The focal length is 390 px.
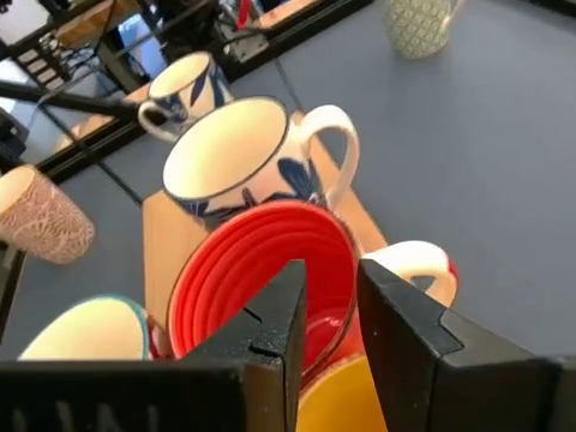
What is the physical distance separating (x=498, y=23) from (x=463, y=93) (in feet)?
0.395

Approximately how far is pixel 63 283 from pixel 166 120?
23.2 cm

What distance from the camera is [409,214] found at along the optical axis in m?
0.326

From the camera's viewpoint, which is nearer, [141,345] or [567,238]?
[141,345]

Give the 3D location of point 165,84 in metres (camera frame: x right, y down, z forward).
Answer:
(-0.139, -0.149, 0.447)

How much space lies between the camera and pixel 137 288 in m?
0.413

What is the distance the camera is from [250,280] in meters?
0.195

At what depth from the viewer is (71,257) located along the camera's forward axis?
49.1 cm

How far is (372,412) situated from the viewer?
136mm

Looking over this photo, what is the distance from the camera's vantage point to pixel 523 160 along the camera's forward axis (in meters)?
0.309

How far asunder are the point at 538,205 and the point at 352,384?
9.11 inches

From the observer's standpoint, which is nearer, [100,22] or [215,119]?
[215,119]

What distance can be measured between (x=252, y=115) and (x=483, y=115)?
23.6cm

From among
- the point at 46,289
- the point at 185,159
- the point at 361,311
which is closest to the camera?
the point at 361,311

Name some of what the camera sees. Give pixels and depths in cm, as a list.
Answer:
- orange mug (334, 402): 13.2 cm

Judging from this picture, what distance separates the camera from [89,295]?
1.441ft

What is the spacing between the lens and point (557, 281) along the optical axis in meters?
0.245

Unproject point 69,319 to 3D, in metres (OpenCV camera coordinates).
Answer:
(-0.107, 0.051, 0.195)
